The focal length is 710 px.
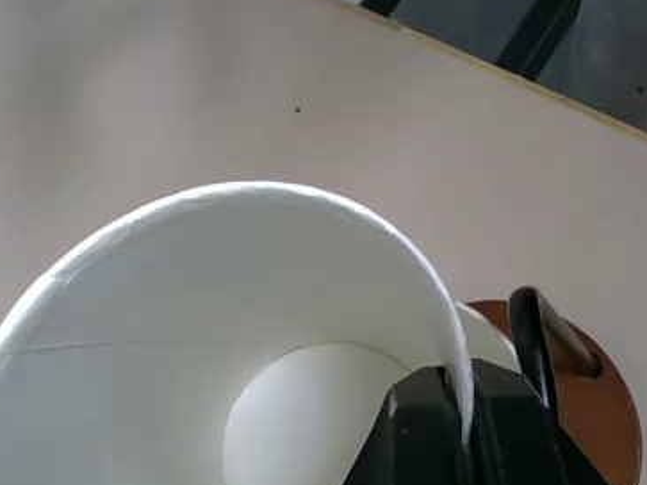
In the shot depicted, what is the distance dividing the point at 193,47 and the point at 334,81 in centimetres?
7.9

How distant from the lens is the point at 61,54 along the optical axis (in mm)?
383

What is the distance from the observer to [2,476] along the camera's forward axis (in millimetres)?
92

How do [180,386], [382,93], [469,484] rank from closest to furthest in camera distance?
[469,484] < [180,386] < [382,93]

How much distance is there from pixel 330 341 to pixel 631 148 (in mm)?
158

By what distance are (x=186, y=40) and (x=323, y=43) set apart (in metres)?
0.074

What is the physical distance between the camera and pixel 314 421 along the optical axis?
0.472 ft

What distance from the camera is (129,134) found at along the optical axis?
0.349 m

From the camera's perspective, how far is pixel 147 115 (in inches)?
13.65

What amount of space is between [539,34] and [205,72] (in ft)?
2.173

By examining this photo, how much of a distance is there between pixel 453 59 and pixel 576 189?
0.246ft

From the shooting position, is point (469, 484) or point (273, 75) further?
point (273, 75)

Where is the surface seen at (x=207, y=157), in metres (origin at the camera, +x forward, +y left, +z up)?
(0.326, 0.052, 0.038)

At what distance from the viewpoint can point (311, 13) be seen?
12.57 inches

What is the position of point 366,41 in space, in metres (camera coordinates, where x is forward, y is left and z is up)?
(0.304, -0.018, 0.085)

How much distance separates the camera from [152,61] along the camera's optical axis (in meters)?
0.353

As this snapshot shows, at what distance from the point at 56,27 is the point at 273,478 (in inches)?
12.62

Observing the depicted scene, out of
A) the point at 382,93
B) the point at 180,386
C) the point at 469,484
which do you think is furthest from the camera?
the point at 382,93

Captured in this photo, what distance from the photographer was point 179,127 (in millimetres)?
337

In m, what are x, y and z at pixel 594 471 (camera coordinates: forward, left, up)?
(0.065, -0.026, -0.022)

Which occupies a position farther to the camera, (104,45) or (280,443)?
(104,45)

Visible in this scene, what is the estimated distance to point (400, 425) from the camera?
7.2 centimetres

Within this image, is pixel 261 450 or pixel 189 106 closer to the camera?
pixel 261 450
